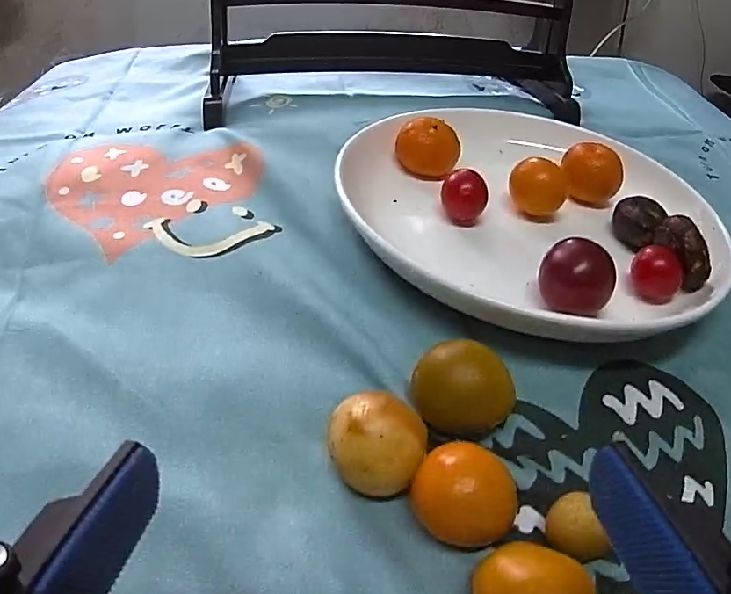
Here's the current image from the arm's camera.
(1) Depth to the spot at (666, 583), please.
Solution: Approx. 7.2cm.
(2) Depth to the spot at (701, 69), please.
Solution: Approx. 114.7cm.
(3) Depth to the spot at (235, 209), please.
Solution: Approx. 32.7cm.
